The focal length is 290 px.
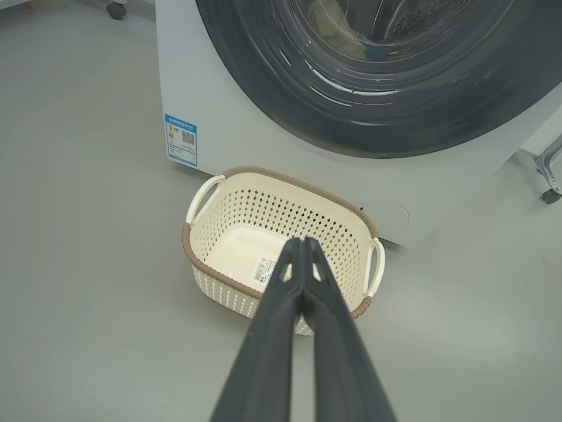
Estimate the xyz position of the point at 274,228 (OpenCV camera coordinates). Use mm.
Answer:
(-12, 38, 600)

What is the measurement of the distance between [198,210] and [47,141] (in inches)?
15.19

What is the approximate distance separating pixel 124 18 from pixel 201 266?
44.82 inches

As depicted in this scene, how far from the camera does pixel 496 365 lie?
521 mm

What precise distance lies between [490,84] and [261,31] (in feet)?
0.980

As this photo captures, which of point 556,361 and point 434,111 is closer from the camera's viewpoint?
point 434,111

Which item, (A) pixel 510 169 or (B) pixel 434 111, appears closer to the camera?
(B) pixel 434 111

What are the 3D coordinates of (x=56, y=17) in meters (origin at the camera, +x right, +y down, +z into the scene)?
(-0.774, -0.665, 0.987)

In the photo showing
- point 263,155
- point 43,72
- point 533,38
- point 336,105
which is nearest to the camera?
point 533,38

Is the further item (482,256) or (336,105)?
(482,256)

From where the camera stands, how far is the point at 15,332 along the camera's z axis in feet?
1.403

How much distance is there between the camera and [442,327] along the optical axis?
550 mm

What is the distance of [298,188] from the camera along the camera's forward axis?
1.718 ft

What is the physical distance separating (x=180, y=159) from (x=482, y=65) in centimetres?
56.5

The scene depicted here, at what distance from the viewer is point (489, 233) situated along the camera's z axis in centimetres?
76.7

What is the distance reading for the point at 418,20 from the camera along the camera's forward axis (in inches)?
14.84

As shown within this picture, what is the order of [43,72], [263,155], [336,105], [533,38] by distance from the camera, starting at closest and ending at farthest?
[533,38], [336,105], [263,155], [43,72]

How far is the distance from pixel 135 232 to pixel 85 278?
0.108 metres

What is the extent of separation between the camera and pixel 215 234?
0.541 m

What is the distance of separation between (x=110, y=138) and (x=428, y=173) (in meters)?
0.696

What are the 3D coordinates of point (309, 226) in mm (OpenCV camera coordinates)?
(57, 32, 567)

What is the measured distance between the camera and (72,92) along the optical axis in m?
0.768

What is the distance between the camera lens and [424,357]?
1.653ft
